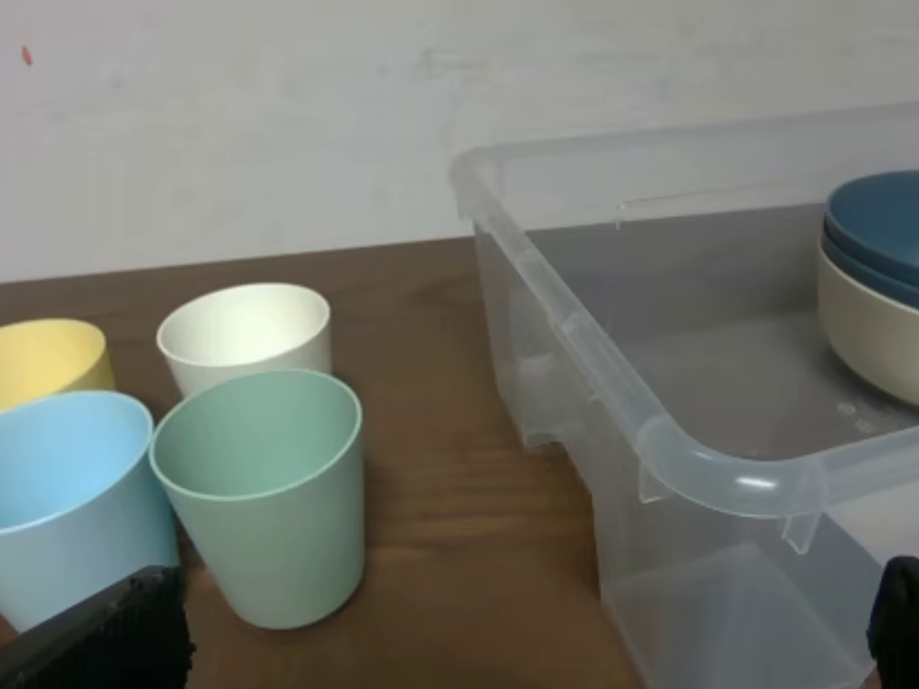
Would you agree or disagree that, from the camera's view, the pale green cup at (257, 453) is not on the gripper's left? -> Disagree.
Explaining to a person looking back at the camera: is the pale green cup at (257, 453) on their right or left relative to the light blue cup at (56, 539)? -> Left.
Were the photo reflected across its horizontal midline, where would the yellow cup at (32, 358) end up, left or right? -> Left.
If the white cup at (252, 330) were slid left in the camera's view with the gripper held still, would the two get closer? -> No.
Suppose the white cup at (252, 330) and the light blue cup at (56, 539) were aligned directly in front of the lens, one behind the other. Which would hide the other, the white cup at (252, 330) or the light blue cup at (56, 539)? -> The light blue cup.
